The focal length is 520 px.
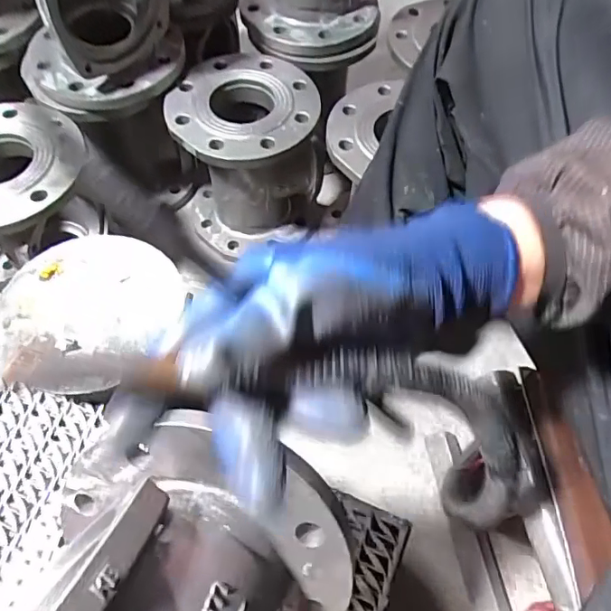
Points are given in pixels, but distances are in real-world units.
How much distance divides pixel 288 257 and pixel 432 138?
26.8 centimetres

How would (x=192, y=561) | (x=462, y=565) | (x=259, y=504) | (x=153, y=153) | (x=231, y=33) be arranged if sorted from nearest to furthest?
(x=259, y=504), (x=192, y=561), (x=462, y=565), (x=153, y=153), (x=231, y=33)

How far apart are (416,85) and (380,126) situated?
193 millimetres

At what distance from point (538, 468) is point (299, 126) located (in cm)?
46.6

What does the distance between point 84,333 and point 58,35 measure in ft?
1.047

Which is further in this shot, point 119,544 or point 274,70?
point 274,70

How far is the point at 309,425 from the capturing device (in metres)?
0.226

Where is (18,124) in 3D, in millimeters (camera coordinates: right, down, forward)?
(-341, -215, 613)

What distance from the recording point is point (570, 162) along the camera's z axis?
253 millimetres

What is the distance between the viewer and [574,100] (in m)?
0.372

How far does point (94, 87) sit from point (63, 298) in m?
0.291

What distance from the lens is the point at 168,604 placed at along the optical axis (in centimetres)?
23.9

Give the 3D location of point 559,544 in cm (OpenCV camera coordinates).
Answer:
(19.7, 18.5, 40.0)

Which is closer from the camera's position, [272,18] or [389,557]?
[389,557]

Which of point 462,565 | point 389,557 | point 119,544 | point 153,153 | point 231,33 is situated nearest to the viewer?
point 119,544

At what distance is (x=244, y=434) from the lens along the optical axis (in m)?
0.216

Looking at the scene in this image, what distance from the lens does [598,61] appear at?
0.350 meters

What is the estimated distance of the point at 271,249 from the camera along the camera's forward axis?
0.236 metres

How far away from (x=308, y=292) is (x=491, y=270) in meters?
0.103

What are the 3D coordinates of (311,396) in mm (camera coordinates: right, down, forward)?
(3, 40, 227)

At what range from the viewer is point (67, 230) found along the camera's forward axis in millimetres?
754

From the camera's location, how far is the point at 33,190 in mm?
568

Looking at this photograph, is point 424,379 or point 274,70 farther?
point 274,70
